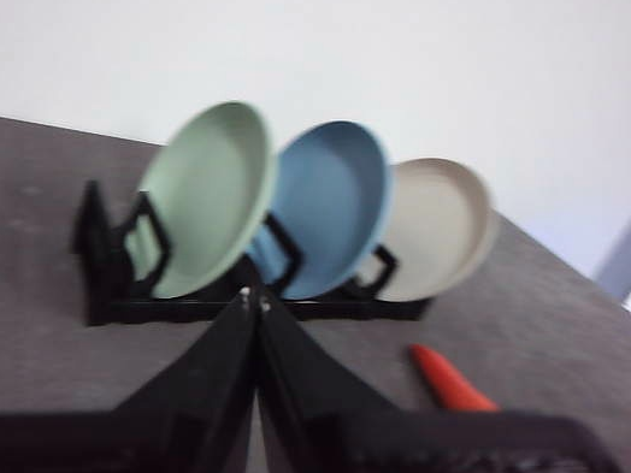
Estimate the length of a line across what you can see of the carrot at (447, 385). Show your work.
True span ≈ 3.2 cm
Edges: (437, 397), (459, 373)
Apparent span = √((459 − 437)² + (397 − 373)²) = 33 px
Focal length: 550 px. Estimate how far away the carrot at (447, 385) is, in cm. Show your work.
Distance = focal length × true span / apparent span = 550 × 3.2 / 33 = 53.3 cm
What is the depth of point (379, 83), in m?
0.970
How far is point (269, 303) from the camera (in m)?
0.121
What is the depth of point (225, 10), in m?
0.801
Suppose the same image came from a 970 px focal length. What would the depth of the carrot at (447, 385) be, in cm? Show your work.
Distance = focal length × true span / apparent span = 970 × 3.2 / 33 = 94.1 cm
